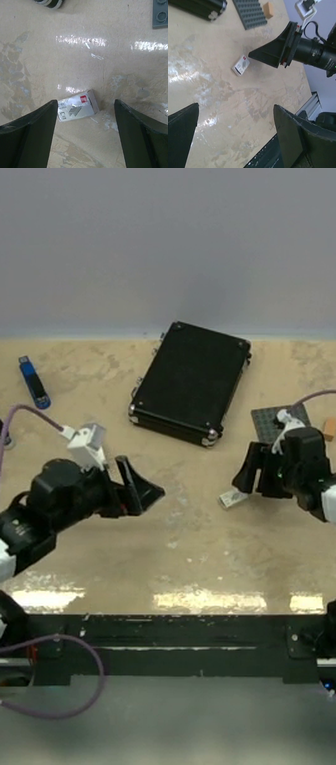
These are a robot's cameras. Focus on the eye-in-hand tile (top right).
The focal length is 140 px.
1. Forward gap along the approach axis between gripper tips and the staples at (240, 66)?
200mm
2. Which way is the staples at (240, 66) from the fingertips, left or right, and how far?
right: 3mm
